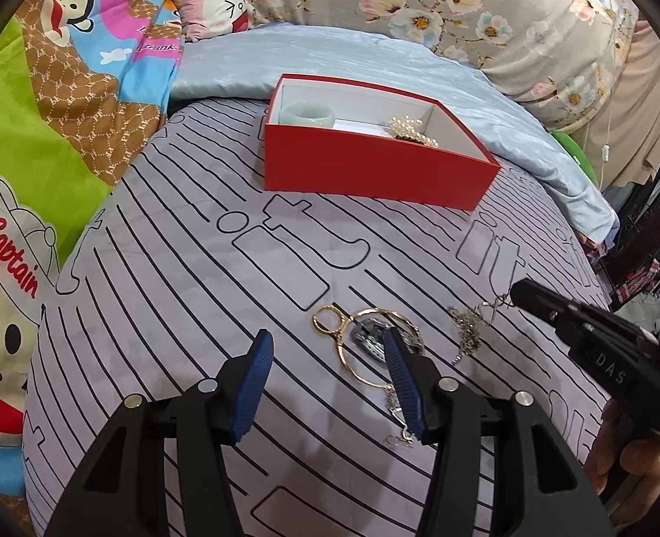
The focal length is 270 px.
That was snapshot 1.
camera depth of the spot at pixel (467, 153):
270 mm.
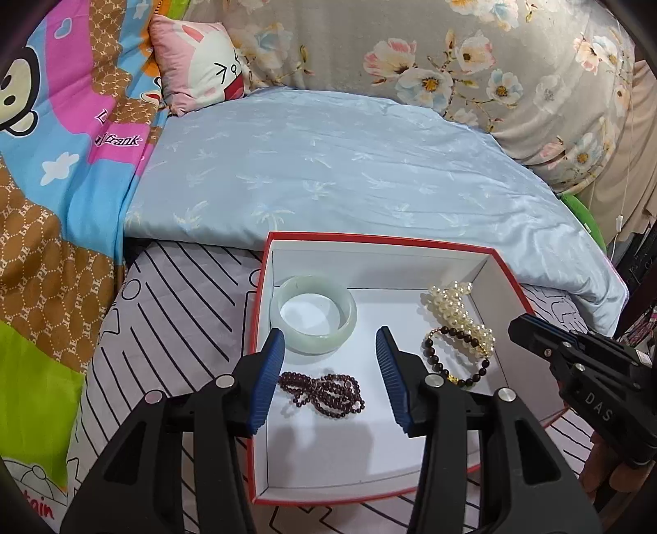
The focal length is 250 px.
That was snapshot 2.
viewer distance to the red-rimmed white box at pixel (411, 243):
216 mm.
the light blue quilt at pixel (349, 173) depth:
346 mm.
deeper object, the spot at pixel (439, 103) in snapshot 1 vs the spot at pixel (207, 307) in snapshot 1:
The spot at pixel (439, 103) in snapshot 1.
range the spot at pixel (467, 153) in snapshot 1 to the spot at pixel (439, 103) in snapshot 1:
112 mm.
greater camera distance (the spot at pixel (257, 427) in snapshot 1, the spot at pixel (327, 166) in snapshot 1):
The spot at pixel (327, 166) in snapshot 1.
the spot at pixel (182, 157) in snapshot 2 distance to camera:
321 mm.
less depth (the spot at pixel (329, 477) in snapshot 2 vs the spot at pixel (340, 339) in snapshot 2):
The spot at pixel (329, 477) in snapshot 2.
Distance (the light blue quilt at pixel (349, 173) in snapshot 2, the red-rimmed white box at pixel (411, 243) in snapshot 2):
178 mm.
